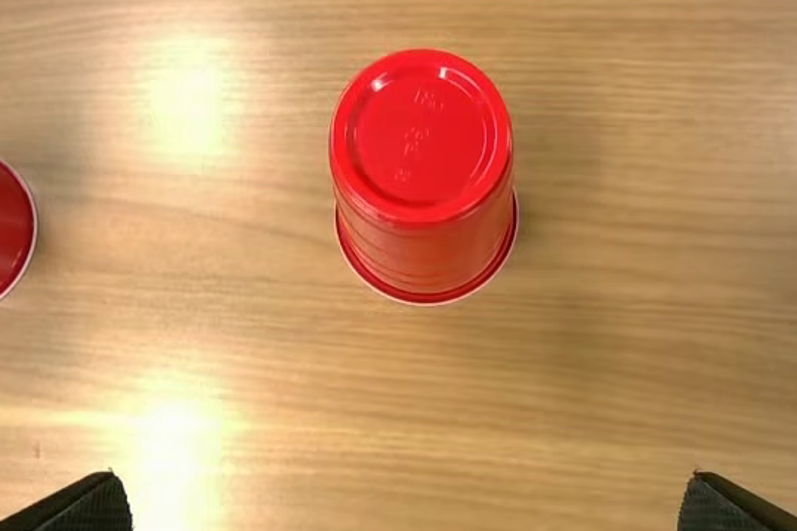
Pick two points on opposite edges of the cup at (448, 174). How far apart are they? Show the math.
Actual size: about 6.0 cm
Edge pixels: (333, 184), (511, 170)
Apparent size = sqrt((511 - 333)^2 + (184 - 170)^2) = 179 px
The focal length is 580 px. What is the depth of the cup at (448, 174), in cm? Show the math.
Distance = focal length * actual size / apparent size = 580 * 6.0 / 179 = 19.4 cm
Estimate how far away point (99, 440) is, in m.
0.305
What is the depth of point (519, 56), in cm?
31.1
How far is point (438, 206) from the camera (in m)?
0.191
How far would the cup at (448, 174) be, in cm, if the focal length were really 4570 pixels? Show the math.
Distance = focal length * actual size / apparent size = 4570 * 6.0 / 179 = 153.2 cm
